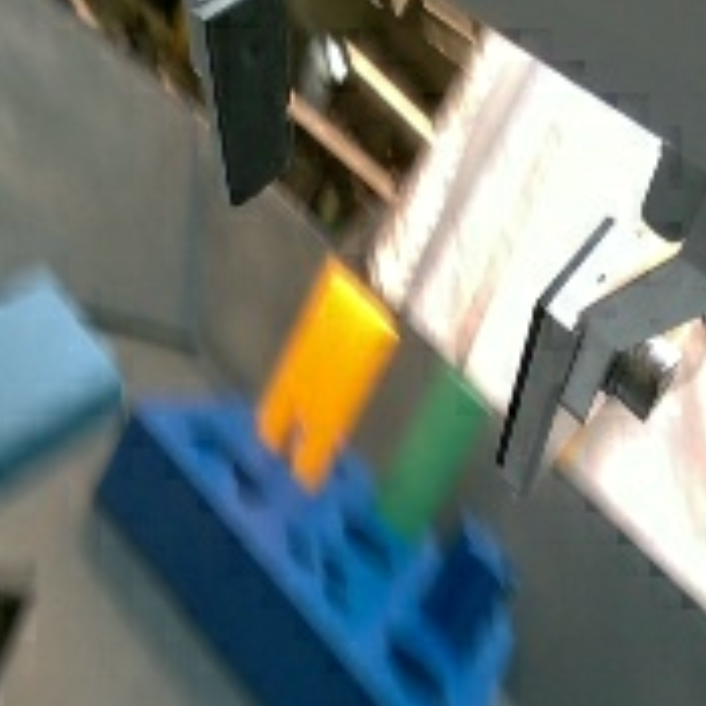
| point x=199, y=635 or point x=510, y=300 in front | point x=199, y=635 |
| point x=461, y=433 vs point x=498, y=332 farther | point x=498, y=332 |
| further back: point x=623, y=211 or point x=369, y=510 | point x=623, y=211 |
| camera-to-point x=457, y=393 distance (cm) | 45.6 |
